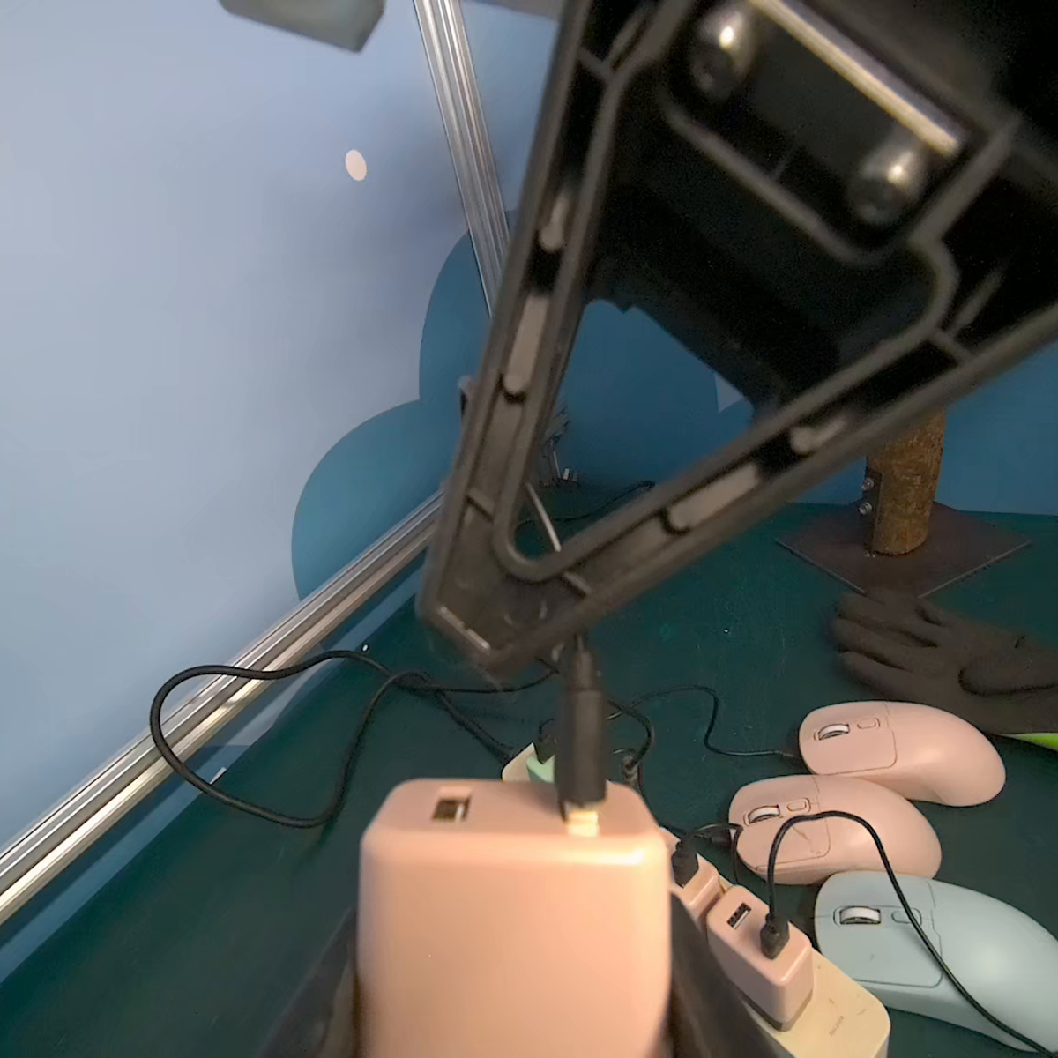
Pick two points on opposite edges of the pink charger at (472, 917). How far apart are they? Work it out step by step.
Real size: about 4.0 cm
Edge pixels: (356, 917), (670, 917)
Apparent size = 670 - 356 = 314 px
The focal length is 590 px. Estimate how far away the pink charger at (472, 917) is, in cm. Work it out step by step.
Depth = focal length * real size / apparent size = 590 * 4.0 / 314 = 7.5 cm
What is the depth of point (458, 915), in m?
0.073
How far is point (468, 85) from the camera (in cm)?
62.3
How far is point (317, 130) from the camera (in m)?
0.524
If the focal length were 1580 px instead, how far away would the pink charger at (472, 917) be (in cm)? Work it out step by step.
Depth = focal length * real size / apparent size = 1580 * 4.0 / 314 = 20.1 cm
